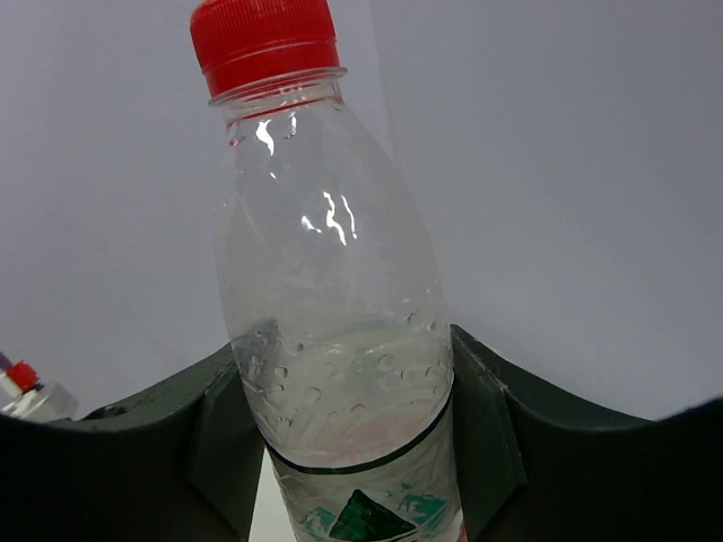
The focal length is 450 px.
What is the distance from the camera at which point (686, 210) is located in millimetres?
419

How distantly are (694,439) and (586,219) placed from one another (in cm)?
54.1

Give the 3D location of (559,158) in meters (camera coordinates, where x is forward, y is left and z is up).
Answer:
(0.516, -0.236, 0.129)

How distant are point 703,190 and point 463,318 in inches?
18.76

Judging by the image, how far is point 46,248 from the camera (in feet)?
1.833

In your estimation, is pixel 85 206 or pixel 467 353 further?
pixel 85 206

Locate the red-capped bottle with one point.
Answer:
[328,281]

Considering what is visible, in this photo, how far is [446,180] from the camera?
27.84 inches

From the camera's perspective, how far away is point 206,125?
1.972 ft

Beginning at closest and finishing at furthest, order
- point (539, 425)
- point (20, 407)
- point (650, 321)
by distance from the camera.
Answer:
point (539, 425) → point (20, 407) → point (650, 321)

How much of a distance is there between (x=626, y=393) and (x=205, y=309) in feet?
2.025

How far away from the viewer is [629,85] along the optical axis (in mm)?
419

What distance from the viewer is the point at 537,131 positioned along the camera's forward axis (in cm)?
52.6

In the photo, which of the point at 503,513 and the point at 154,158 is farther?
the point at 154,158

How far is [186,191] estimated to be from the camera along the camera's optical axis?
62.5 centimetres

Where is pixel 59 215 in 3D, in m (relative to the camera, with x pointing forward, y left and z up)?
(0.551, 0.373, 0.068)

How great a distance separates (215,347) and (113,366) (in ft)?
0.501

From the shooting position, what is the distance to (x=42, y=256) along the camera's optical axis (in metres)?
0.560
